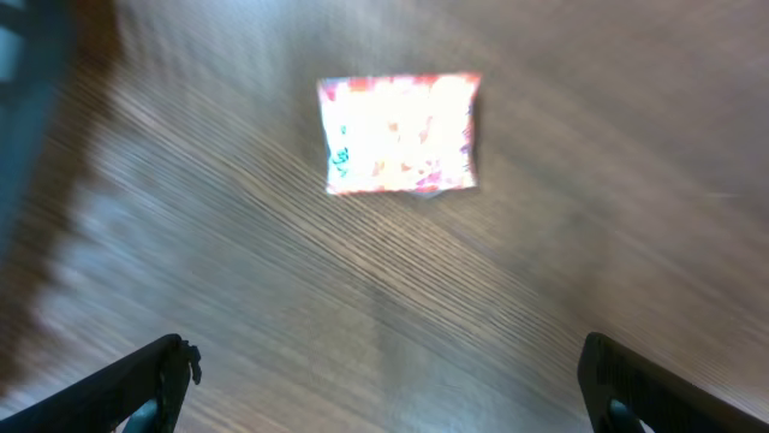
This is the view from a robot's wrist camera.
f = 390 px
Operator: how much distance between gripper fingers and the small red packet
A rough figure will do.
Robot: Roughly 14 centimetres.
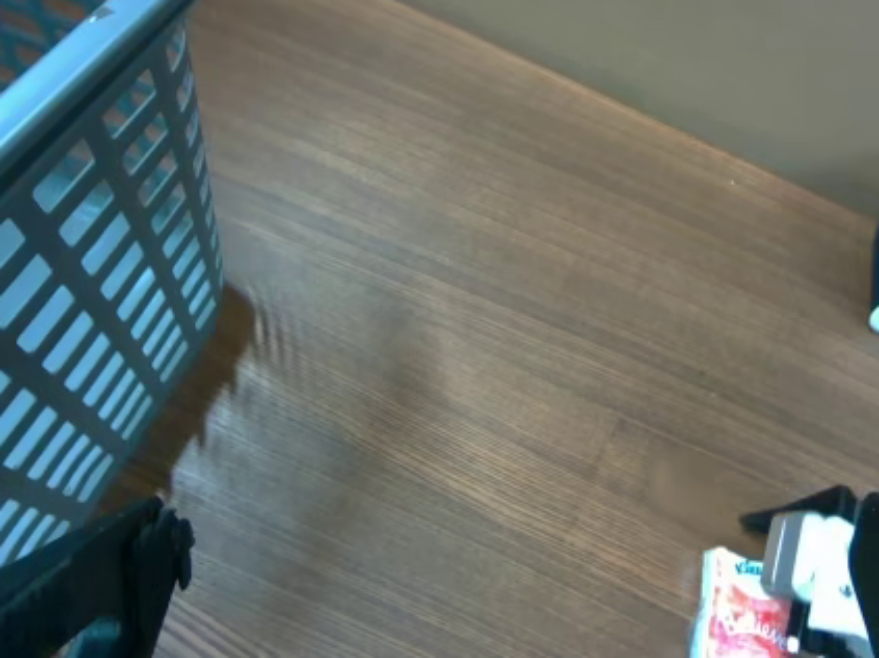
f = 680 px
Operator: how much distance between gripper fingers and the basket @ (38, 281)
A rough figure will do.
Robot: Roughly 22 centimetres.
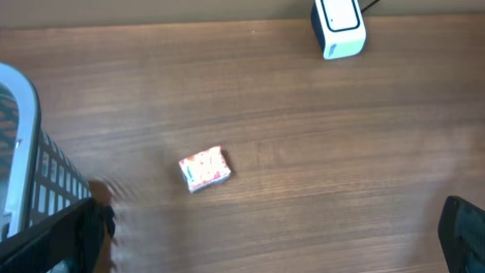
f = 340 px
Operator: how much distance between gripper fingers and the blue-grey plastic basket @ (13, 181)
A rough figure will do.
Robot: Roughly 28 centimetres.
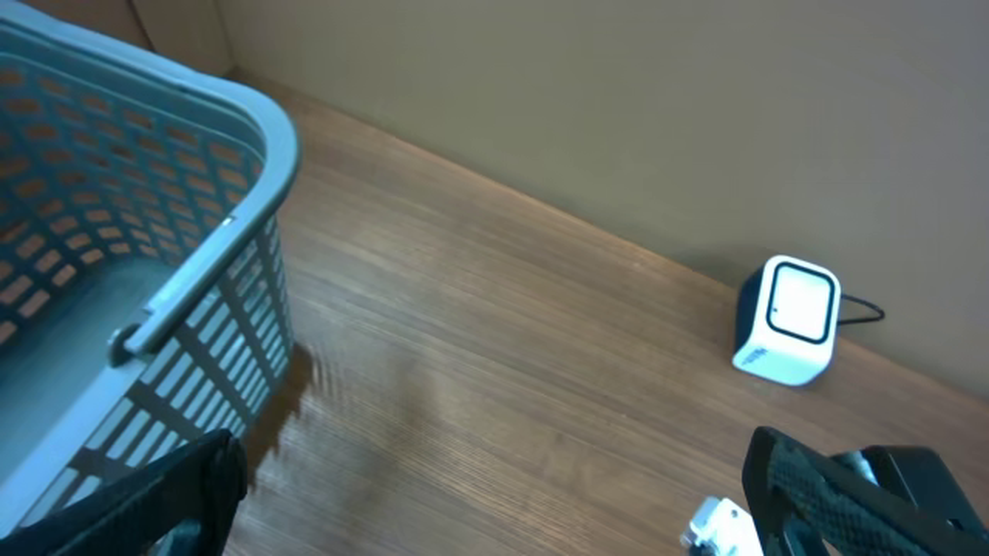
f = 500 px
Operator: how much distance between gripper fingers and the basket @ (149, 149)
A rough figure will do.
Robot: Roughly 40 centimetres.
